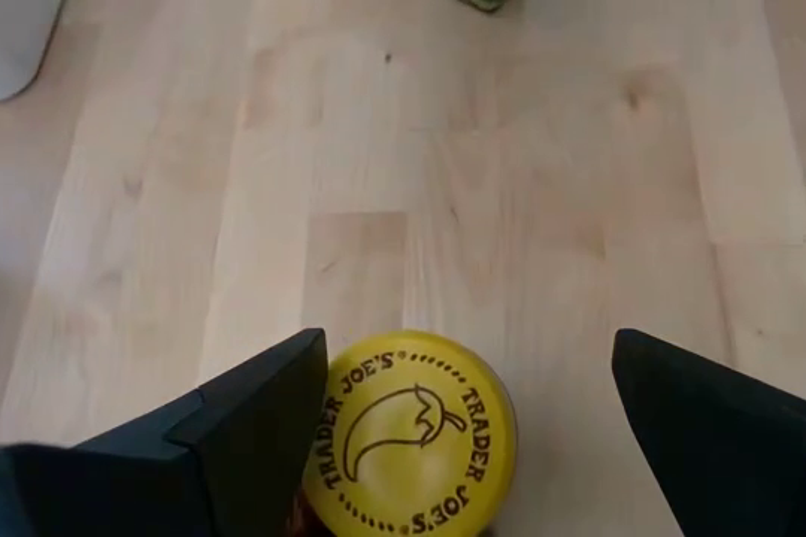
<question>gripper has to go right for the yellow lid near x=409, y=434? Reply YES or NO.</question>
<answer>NO.</answer>
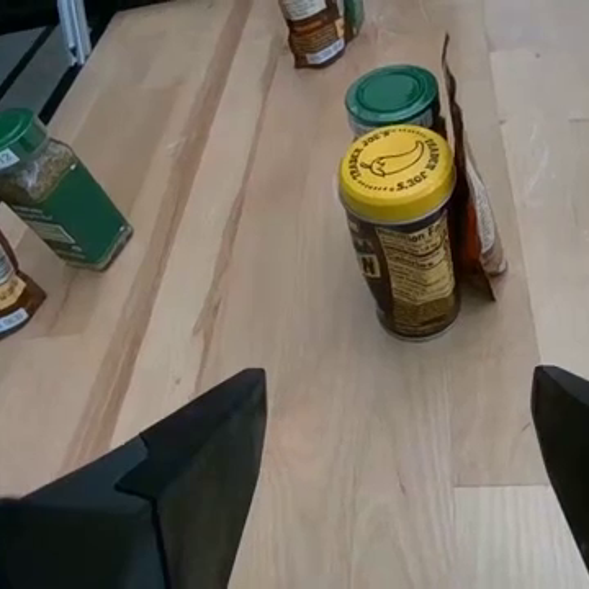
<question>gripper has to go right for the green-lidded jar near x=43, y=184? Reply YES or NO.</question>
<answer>NO.</answer>
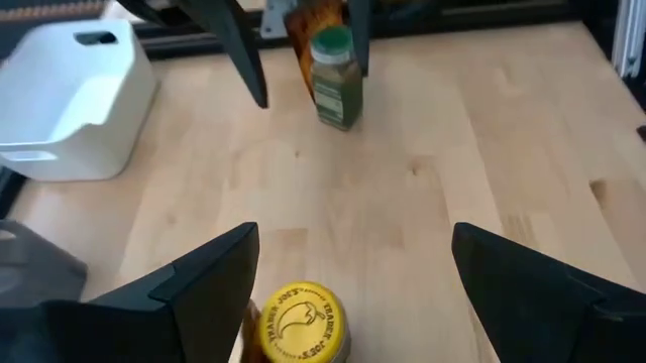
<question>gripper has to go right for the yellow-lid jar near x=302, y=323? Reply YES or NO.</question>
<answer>NO.</answer>
